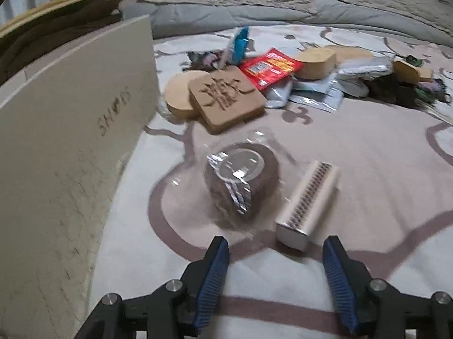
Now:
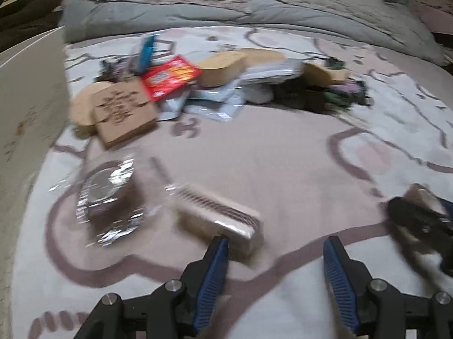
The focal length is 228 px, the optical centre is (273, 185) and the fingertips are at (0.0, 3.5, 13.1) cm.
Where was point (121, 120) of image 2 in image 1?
[227, 105]
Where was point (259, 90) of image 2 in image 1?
[356, 84]
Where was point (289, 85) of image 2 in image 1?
[383, 81]
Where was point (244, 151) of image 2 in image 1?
[359, 139]
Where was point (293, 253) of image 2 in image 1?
[420, 228]
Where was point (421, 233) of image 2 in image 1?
out of view
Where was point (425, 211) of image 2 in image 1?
out of view
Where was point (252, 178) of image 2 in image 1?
[373, 163]
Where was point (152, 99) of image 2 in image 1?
[257, 88]
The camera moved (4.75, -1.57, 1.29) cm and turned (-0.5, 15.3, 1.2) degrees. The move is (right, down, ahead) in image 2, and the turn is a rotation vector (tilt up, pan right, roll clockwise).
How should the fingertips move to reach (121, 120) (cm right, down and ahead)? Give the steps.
Same point in image 1: (227, 105)
Lens distortion: too large to triangulate
Depth: about 18.0 cm
Right of the camera: about -14.9 cm
Down from the camera: about -6.4 cm
Offset = (right, down, depth) - fingertips = (-14.9, -6.4, 18.0) - (0.0, 3.5, 13.1) = (-14.9, -9.9, 4.9) cm
Between the fingers? no
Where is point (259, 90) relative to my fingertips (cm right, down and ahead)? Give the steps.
Same point in image 1: (356, 84)
Lens distortion: too large to triangulate
Depth: about 25.1 cm
Right of the camera: about -1.7 cm
Down from the camera: about -11.1 cm
Offset = (right, down, depth) - fingertips = (-1.7, -11.1, 25.1) - (0.0, 3.5, 13.1) = (-1.7, -14.6, 12.0) cm
Between the fingers? no
